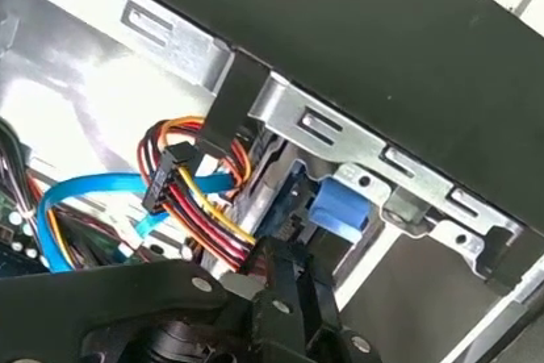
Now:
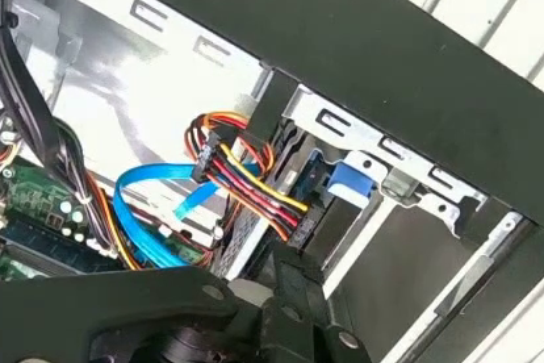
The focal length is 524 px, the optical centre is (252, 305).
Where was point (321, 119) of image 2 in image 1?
[302, 121]
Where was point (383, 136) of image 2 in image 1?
[385, 144]
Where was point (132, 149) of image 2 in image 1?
[94, 152]
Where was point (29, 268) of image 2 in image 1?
out of view
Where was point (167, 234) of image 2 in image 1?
[128, 253]
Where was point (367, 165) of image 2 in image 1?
[364, 182]
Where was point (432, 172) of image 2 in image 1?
[451, 195]
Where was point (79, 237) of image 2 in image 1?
[32, 252]
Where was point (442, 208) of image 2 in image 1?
[461, 239]
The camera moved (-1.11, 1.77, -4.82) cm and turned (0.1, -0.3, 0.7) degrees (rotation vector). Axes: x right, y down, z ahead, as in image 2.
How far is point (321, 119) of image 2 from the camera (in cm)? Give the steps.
In image 1: (302, 121)
Lens distortion: small
Corrected for the turn = (302, 121) rotated by (-0.1, 0.3, -0.7) degrees = (302, 121)
Shift in x = 302 - 321 = -19 px
Pixels from centre = 302 - 252 = 50 px
Depth = (focal length × move right - pixels from centre × move ahead) / shift = (524 × (-1.11) - 50 × (-4.82)) / (-19) = (-581.64 - (-241)) / (-19) = -340.64 / (-19) = 17.9 cm
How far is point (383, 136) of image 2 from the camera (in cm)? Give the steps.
In image 1: (385, 144)
Lens distortion: small
Corrected for the turn = (385, 144) rotated by (-0.1, 0.3, -0.7) degrees = (386, 143)
Shift in y = 143 - 136 = 7 px, too small to triangulate
Depth by eye ≈ 18.0 cm
